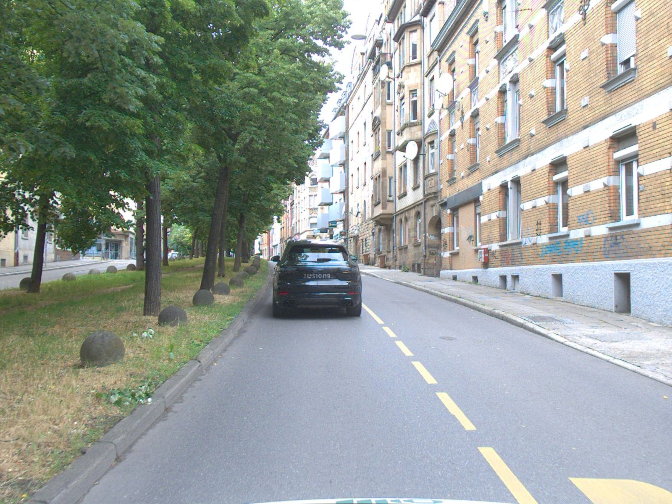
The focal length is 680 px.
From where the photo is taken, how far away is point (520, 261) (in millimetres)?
22023

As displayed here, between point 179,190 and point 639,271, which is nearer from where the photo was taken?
point 639,271

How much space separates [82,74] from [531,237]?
47.4 ft

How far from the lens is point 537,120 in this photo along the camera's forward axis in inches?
807

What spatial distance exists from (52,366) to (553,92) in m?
16.2

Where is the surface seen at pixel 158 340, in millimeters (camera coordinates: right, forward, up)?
(-2461, 9486, -1175)

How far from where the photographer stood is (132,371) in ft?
24.6

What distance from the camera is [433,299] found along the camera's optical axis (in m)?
20.8

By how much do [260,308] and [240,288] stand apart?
209 inches

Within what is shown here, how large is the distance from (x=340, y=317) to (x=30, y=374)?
27.4ft

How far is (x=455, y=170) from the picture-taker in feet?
103

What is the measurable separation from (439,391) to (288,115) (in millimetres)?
10595

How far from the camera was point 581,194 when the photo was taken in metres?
17.5

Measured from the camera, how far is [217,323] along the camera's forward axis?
1172cm

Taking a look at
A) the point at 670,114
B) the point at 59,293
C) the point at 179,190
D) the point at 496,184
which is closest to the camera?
the point at 670,114

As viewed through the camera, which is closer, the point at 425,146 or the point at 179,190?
the point at 179,190

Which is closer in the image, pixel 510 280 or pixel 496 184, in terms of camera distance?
pixel 510 280

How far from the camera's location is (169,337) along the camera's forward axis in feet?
32.4

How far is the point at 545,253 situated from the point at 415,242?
62.7 feet

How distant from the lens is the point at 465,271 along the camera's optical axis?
28.6 metres

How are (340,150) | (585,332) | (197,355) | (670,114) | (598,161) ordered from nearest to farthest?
(197,355) → (585,332) → (670,114) → (598,161) → (340,150)

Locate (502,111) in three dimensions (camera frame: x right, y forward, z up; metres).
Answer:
(5.97, 24.19, 4.80)

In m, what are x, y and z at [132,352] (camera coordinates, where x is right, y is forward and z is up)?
(-2.67, 8.97, -1.26)
